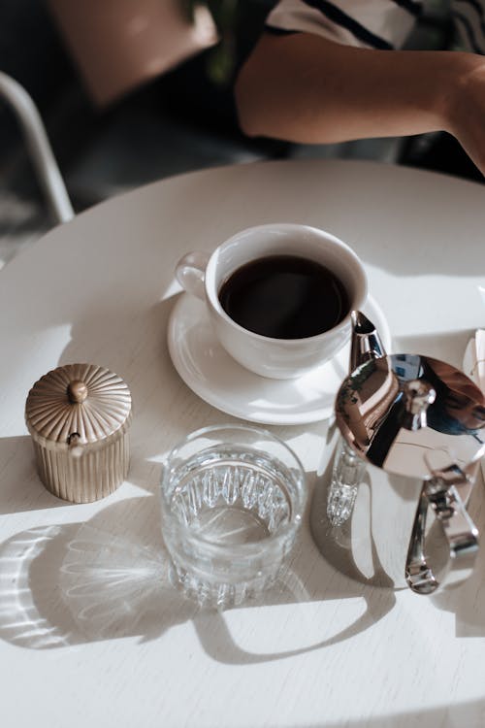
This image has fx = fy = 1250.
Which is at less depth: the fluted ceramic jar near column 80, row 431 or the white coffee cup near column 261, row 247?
the fluted ceramic jar
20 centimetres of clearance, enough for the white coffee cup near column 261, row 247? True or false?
true
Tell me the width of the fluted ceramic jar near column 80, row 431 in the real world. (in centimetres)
about 5.7 centimetres
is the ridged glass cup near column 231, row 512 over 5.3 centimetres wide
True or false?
true
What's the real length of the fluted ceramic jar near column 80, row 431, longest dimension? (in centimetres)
about 8.1 centimetres
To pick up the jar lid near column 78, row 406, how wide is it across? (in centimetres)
about 6.2 centimetres
